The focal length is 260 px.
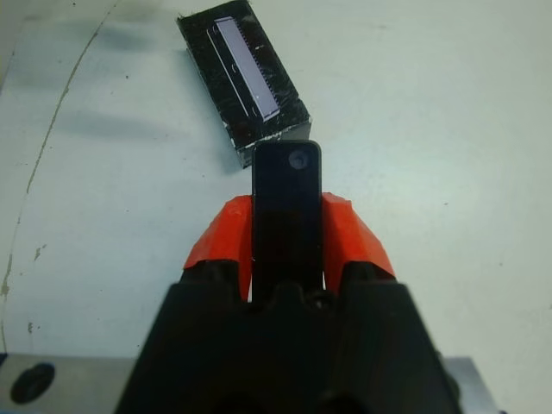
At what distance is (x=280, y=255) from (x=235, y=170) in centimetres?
10.4

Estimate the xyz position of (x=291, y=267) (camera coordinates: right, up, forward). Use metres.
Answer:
(0.003, -0.018, 0.107)

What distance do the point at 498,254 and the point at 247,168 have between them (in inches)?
7.33

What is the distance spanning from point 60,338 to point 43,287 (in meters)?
0.04

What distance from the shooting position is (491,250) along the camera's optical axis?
177 millimetres

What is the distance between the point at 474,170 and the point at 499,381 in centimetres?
14.3

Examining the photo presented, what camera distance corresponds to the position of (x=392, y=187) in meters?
0.19

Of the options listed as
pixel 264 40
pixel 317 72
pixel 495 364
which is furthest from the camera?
pixel 317 72

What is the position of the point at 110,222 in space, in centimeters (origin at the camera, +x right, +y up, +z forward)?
(-12.3, 0.0, 18.2)

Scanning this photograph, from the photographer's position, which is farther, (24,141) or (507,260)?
(24,141)

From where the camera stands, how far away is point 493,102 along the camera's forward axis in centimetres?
20.2

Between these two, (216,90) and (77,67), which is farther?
(77,67)

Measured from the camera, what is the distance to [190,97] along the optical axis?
20.3 centimetres

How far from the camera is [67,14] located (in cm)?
22.5

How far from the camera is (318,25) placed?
0.720ft

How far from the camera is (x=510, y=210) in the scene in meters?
0.18

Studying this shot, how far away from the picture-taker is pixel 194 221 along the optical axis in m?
0.18

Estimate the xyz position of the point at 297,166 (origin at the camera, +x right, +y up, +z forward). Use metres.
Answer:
(0.005, 0.024, 0.108)

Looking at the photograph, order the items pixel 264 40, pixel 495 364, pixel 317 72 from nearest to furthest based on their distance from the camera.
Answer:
pixel 495 364 < pixel 264 40 < pixel 317 72

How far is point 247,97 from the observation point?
173 mm

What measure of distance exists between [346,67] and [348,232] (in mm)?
181

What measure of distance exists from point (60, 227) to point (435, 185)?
0.27 m

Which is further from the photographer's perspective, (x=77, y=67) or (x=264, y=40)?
(x=77, y=67)
